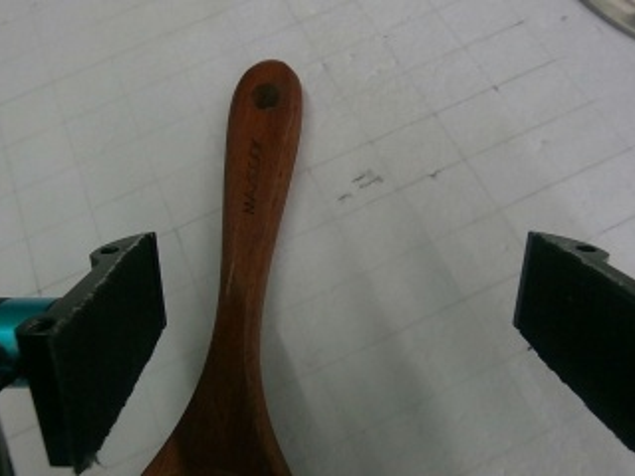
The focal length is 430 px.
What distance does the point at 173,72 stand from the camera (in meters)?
0.16

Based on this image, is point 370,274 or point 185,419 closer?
point 185,419

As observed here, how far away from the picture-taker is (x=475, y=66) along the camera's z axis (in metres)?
0.15

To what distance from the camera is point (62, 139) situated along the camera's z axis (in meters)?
0.15

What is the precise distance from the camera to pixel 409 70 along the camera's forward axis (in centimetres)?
15.4

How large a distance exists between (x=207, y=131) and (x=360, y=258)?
7.0cm

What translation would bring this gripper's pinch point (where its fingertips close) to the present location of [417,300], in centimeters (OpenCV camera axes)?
(2.7, 1.2, 1.6)

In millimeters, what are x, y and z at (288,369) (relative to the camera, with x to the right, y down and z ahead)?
(-8, 38, 123)

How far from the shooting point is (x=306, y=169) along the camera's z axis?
0.14 metres

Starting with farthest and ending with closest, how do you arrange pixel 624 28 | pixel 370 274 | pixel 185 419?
1. pixel 624 28
2. pixel 370 274
3. pixel 185 419

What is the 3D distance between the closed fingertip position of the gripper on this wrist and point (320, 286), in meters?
0.02

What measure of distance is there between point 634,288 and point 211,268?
10.5 cm

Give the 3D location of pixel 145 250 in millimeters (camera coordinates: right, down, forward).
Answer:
(-37, 3, 90)

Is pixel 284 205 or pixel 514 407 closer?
pixel 514 407

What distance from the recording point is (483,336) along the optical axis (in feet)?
0.41

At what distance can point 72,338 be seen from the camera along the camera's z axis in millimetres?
60

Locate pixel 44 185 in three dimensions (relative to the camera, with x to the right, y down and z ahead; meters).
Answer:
(-0.096, -0.018, 0.146)

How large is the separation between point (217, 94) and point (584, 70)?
0.419 ft

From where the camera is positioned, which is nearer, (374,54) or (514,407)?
(514,407)

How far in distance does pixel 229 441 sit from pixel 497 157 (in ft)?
0.38

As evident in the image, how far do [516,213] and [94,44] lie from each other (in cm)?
16.7

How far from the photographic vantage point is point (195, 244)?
0.14m

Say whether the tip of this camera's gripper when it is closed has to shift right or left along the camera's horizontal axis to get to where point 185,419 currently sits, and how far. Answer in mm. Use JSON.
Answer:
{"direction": "left", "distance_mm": 36}

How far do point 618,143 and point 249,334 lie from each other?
0.13 meters

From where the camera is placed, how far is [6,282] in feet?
0.44

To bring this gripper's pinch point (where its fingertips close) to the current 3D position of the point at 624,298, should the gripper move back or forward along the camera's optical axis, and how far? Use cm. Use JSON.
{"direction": "back", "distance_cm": 4.5}

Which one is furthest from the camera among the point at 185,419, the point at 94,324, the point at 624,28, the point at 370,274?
the point at 624,28
